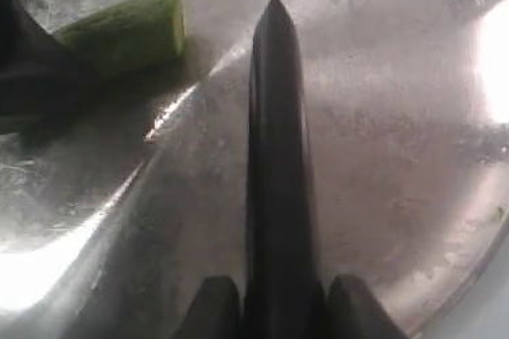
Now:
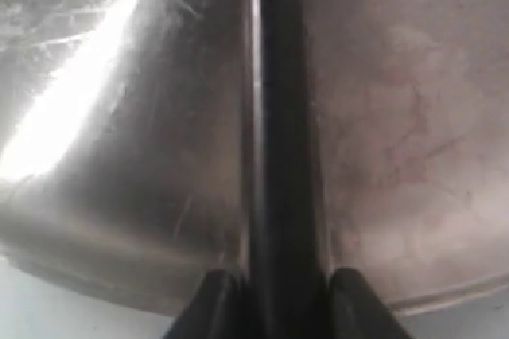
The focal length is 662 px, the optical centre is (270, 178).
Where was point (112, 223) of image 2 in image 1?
out of view
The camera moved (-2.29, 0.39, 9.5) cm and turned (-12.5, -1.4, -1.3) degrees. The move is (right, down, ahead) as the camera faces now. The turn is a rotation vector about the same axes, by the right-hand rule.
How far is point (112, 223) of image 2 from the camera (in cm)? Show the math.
In image 1: out of view, so can't triangulate
Estimated depth ≈ 14.5 cm
